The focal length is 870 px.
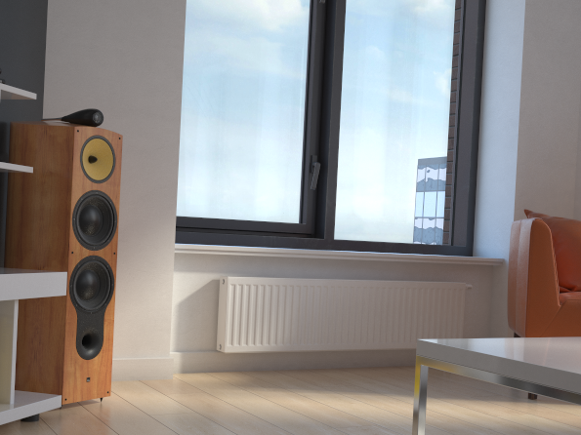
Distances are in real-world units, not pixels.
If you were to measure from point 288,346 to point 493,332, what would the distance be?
1.34 metres

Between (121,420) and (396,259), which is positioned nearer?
(121,420)

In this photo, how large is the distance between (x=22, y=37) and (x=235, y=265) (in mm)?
1398

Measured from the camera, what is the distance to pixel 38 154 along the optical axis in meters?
3.14

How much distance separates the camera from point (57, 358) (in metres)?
3.08

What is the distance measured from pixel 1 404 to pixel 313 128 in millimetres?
2412

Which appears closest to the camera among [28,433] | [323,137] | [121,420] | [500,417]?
[28,433]

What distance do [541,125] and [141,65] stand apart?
2.30 m

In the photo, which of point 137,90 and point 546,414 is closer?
point 546,414

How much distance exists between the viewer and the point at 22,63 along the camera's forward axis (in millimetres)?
3486

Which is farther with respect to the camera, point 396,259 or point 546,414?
point 396,259

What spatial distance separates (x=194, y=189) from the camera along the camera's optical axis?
4.41 m

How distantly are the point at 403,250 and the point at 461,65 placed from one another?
1201 millimetres

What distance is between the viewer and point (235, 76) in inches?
178

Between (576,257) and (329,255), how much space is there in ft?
3.90

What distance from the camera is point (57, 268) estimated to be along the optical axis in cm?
309

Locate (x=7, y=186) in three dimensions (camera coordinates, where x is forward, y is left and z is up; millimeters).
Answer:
(3324, 1063, 114)

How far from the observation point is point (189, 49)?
440cm

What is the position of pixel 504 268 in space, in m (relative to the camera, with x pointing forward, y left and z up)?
(4.80, -1.20, -0.29)

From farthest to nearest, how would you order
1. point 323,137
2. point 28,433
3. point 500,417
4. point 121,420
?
point 323,137 > point 500,417 > point 121,420 > point 28,433

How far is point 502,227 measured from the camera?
15.9ft

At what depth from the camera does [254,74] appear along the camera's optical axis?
4557mm

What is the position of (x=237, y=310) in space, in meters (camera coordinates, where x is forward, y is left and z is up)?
(4.06, 0.25, -0.44)
